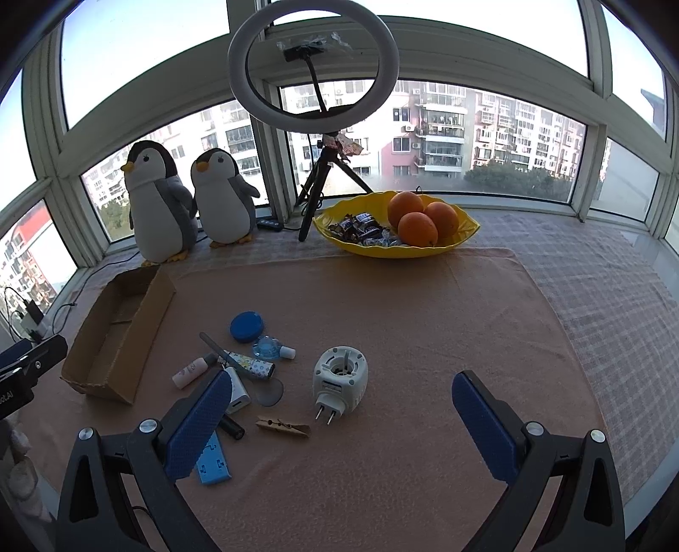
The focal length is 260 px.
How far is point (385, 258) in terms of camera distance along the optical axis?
427 mm

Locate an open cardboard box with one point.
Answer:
[106, 339]

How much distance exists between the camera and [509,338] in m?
0.315

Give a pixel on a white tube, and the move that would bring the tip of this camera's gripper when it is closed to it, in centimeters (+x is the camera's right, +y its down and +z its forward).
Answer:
[191, 372], offset (-20.1, 6.5, 17.2)

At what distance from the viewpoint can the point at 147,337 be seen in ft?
1.125

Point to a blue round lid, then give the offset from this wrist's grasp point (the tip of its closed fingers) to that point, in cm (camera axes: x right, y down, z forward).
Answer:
(246, 325), offset (-13.6, 0.6, 23.0)

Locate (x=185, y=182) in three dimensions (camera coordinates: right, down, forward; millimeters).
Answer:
(-388, -284, 531)

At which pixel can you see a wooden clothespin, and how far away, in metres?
[281, 426], 0.256 metres

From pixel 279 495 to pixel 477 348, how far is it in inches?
11.73

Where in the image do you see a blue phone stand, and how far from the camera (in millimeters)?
(211, 463), 225 millimeters

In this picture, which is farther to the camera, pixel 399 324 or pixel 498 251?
pixel 498 251

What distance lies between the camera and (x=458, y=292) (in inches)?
15.23

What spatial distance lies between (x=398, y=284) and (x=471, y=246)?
0.201 m

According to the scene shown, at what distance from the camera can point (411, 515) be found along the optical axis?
0.183 meters

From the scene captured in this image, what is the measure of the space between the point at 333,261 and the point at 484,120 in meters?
0.515

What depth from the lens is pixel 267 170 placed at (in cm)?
50.0

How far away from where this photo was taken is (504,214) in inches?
22.43

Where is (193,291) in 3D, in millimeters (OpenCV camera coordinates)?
(-281, -10, 447)

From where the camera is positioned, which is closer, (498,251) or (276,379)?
(276,379)

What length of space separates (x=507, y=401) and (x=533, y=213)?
0.602m

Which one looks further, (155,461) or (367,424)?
(367,424)

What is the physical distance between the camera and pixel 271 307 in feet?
1.309
